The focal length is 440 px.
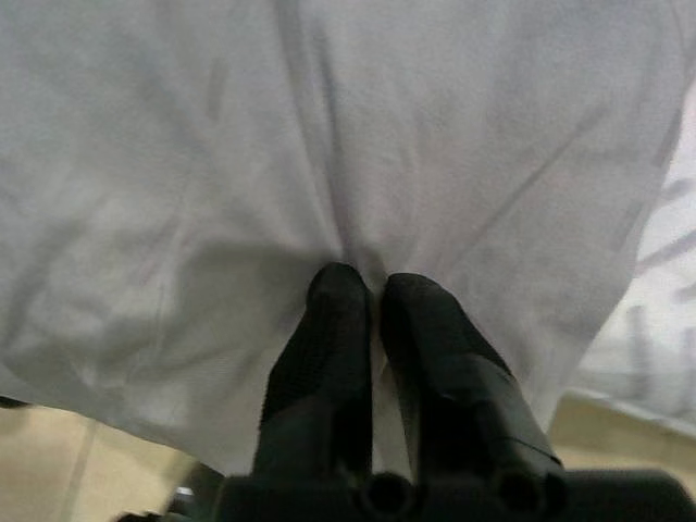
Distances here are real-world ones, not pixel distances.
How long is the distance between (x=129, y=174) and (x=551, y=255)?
0.101 metres

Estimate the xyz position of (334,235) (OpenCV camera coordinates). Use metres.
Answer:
(-0.003, -0.005, 0.099)

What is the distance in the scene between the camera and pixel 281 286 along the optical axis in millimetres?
104

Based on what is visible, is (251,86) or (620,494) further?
(251,86)

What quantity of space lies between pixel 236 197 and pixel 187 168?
13mm

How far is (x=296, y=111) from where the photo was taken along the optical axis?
0.313 feet

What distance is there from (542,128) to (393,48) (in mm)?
38

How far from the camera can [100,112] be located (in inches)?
3.84

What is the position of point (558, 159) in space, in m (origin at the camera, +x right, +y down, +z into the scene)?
(0.049, -0.023, 0.102)

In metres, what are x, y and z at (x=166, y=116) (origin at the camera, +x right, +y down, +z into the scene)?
(-0.039, -0.031, 0.097)

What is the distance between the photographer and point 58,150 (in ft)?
0.327

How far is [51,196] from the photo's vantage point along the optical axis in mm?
102

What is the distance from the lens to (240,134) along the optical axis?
97 mm

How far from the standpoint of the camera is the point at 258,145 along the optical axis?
0.097 meters

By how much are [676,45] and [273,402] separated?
121 mm

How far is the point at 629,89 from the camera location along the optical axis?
0.339 ft

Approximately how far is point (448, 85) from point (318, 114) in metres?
0.029

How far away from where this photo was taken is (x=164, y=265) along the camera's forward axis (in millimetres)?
104

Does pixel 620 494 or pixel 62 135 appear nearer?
pixel 620 494
